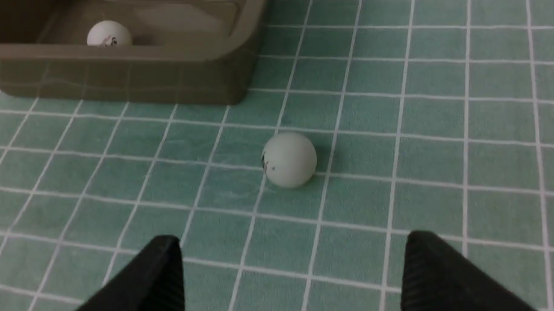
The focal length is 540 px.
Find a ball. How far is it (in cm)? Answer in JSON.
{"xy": [289, 156], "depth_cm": 37.9}
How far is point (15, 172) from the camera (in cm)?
46.1
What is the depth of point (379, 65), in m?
0.459
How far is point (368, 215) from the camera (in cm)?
37.6
